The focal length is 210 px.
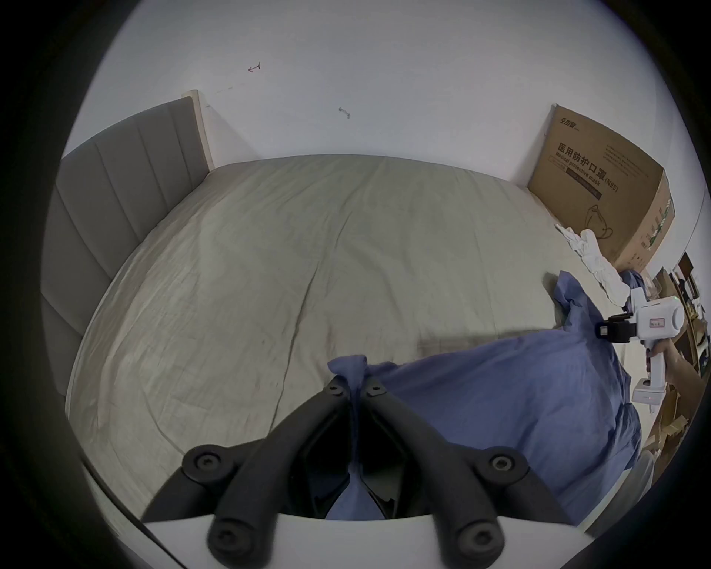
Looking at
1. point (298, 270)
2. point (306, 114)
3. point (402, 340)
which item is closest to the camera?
point (402, 340)

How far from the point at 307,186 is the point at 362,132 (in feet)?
1.292

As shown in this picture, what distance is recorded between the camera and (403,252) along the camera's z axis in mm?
349

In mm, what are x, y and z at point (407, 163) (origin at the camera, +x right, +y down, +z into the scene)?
(193, -453, 680)

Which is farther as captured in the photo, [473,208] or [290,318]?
[473,208]

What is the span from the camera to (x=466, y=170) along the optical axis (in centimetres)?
71.8

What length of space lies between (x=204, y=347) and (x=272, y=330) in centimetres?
9.9

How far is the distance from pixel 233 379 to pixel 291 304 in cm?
12.3

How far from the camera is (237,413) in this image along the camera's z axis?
0.584 ft

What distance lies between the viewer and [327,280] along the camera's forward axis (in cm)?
30.1

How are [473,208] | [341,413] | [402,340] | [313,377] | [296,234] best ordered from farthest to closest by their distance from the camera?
1. [473,208]
2. [296,234]
3. [402,340]
4. [313,377]
5. [341,413]

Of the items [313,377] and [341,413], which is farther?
[313,377]

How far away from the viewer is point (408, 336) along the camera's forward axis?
250mm

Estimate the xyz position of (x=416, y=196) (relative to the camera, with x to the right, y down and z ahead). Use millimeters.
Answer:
(155, -226, 491)

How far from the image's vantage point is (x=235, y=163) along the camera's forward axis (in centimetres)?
69.2

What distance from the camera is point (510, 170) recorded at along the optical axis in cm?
71.9

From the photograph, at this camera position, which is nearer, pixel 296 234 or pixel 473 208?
pixel 296 234

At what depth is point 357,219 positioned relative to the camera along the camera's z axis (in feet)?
1.322

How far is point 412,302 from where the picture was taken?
0.283 m

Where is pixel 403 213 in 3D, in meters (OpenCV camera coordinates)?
(0.102, -0.156, 0.431)

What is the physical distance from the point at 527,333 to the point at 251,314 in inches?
16.02

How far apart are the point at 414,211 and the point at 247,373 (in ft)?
1.423

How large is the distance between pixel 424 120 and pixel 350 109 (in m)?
0.279
